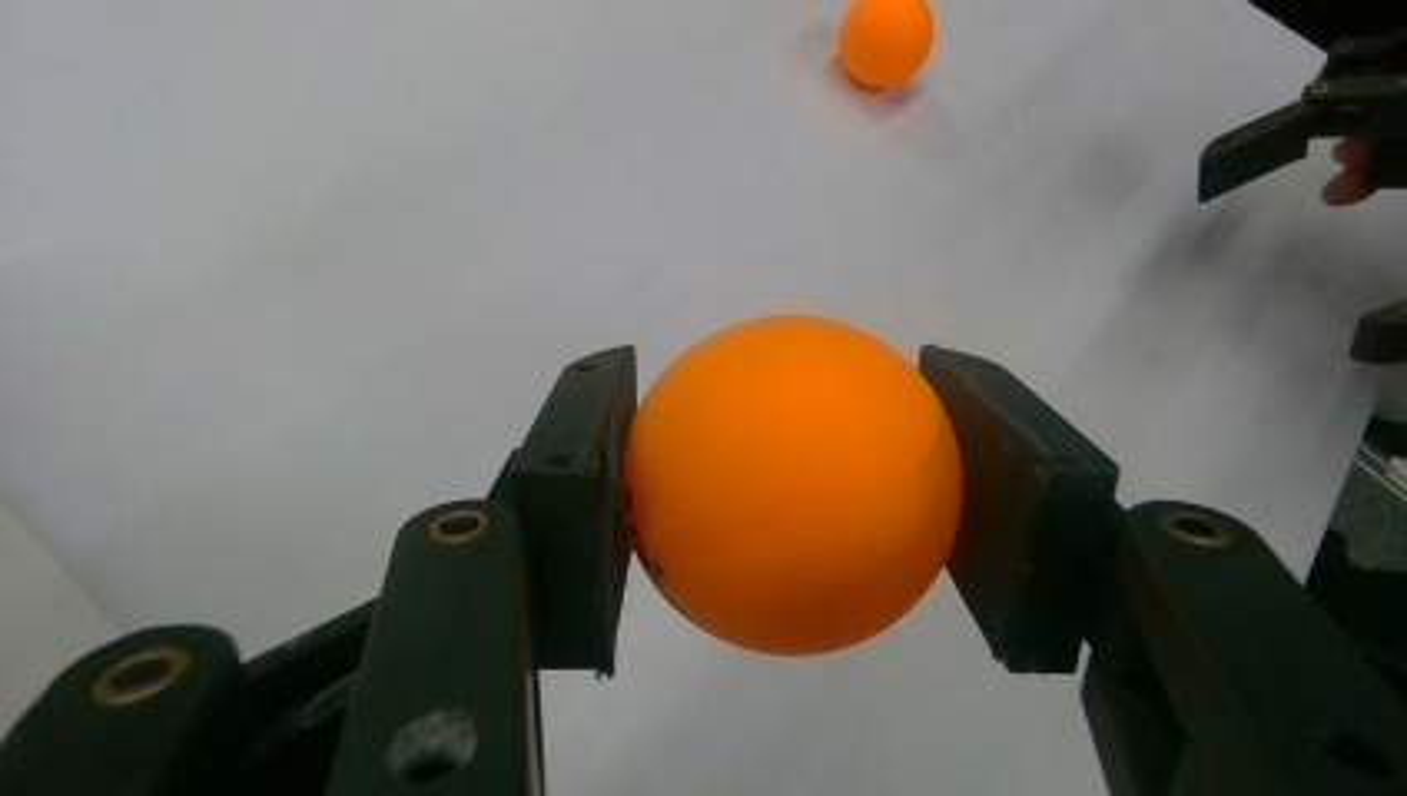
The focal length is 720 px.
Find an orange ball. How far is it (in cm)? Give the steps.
Position in the image: (881, 67)
Endpoints: (841, 44), (930, 44)
Span in pixels = 930 - 841 = 89 px
Physical span ≈ 3.7 cm
Distance = focal length · physical span / span in pixels = 720 · 3.7 / 89 = 29.9 cm
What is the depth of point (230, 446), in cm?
21.1
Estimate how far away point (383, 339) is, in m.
0.23
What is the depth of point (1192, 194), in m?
0.33
